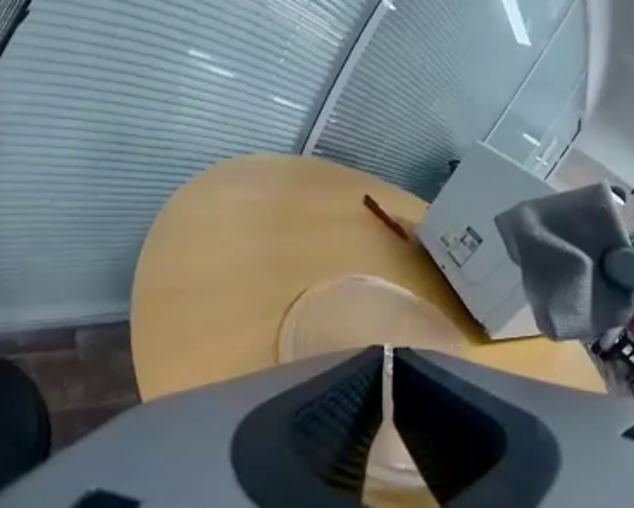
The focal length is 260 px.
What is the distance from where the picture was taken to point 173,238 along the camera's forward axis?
0.940 feet

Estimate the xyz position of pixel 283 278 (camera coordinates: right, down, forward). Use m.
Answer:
(-0.040, 0.028, 0.314)

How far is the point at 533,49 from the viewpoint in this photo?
2.590ft

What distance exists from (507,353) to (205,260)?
0.453 meters

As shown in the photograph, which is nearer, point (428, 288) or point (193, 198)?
point (193, 198)

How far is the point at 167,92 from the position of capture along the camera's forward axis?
19.60 inches

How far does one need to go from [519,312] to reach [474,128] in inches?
46.39

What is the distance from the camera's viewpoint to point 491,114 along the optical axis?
3.417 feet

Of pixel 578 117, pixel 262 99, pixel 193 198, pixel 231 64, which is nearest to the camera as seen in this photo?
pixel 193 198

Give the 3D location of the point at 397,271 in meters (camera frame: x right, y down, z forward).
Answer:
(0.132, 0.031, 0.421)

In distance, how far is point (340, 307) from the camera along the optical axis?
0.299 meters

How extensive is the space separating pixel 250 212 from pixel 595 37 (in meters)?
2.703

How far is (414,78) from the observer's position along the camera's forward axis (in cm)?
72.7

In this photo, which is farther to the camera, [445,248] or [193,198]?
[445,248]

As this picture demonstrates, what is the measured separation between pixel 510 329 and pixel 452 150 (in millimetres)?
1082

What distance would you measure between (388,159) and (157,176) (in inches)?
31.01

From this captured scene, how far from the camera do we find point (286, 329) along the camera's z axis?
0.257 meters

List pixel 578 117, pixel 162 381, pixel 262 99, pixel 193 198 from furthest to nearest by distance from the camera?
1. pixel 578 117
2. pixel 262 99
3. pixel 193 198
4. pixel 162 381

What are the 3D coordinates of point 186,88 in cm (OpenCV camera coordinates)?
(-30.9, -35.4, 51.2)

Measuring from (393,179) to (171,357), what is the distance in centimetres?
106.0

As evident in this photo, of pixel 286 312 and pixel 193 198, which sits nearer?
pixel 286 312

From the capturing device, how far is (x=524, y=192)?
0.305m

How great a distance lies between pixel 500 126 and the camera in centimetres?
115.3
